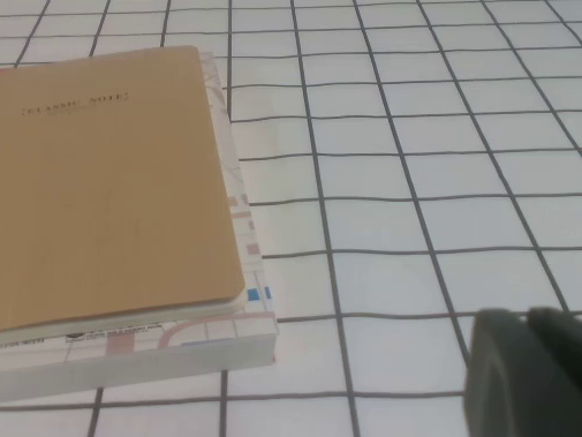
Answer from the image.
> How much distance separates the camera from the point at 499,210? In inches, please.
14 in from the camera.
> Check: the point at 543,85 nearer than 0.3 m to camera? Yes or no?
No.
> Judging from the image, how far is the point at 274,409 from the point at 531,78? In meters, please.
It's about 0.30 m.
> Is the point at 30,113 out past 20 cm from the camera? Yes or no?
Yes.
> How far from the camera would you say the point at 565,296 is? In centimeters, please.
Looks like 31 cm.
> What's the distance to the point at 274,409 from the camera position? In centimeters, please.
The camera is 26 cm from the point at 274,409.
